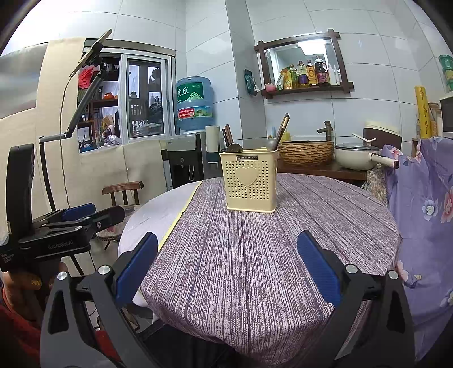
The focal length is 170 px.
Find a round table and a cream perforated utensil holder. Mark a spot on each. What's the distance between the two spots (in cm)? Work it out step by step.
Round table: at (254, 254), depth ≈ 27.6 cm
Cream perforated utensil holder: at (250, 181), depth ≈ 42.6 cm
Offset across the image ≈ 12.6 cm
Depth offset = 42.6 - 27.6 = 15.0 cm
Distance = sqrt(offset across the image^2 + depth offset^2) = sqrt(12.6^2 + 15.0^2) = 19.6 cm
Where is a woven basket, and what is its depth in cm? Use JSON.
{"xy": [305, 151], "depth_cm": 89.9}
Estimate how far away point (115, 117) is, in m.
1.001
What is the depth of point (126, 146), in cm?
98.5
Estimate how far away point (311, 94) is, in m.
1.120
